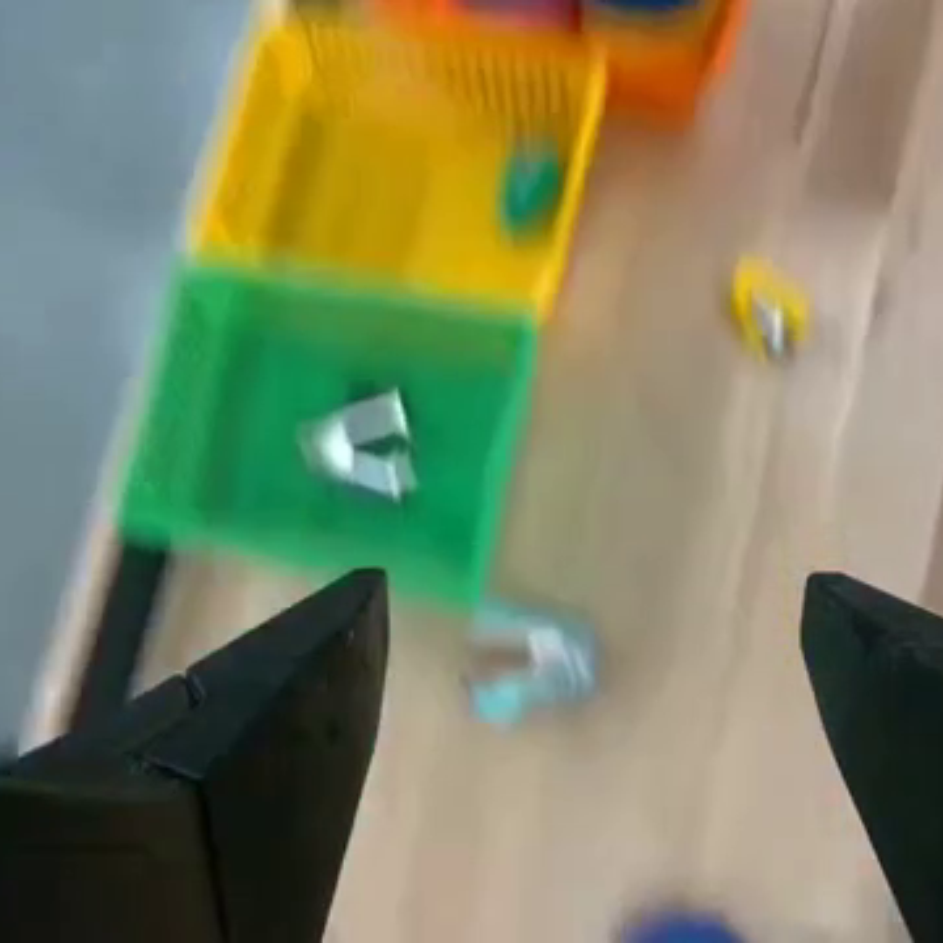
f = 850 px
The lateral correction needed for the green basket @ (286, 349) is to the left.
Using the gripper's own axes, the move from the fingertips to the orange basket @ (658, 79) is 4.4 centimeters right, 9.2 centimeters up and 29.7 centimeters forward.
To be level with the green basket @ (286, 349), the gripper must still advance 29.1 centimeters.
